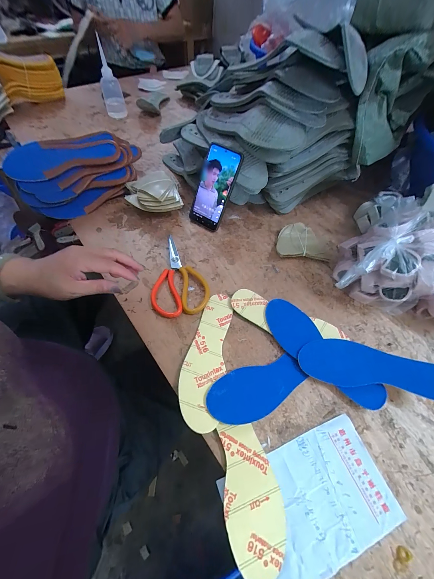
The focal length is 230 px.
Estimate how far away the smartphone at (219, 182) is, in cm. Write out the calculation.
Opposite edges: (228, 148), (200, 224)
Actual span across the line of sight: about 17.5 cm
Span in the image = sqrt((228 - 200)^2 + (224 - 148)^2) = 81 px
Depth = focal length * actual span / span in the image = 230 * 17.5 / 81 = 49.7 cm
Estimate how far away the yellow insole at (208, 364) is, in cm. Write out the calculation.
Opposite edges: (216, 295), (193, 431)
Actual span across the line of sight: about 22.7 cm
Span in the image = sqrt((216 - 193)^2 + (431 - 295)^2) = 138 px
Depth = focal length * actual span / span in the image = 230 * 22.7 / 138 = 37.8 cm
